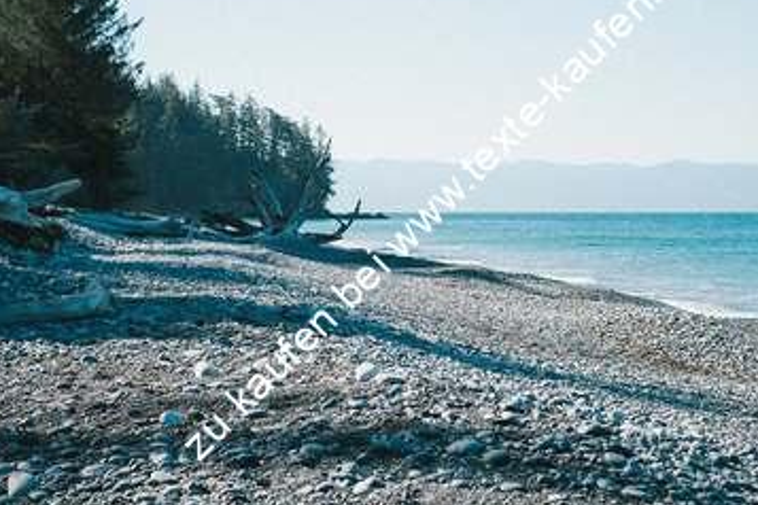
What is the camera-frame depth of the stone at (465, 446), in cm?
568.0
